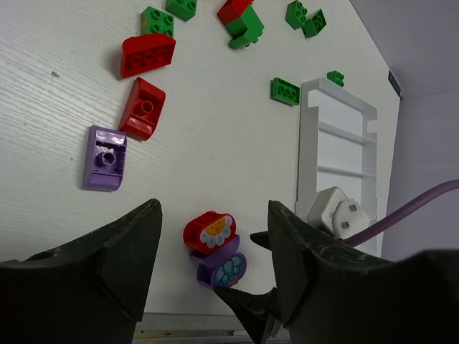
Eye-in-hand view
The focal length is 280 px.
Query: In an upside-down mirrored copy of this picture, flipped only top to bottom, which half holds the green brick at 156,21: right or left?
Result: left
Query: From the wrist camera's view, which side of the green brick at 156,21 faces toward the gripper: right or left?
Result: right
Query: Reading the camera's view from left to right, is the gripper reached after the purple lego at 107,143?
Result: yes
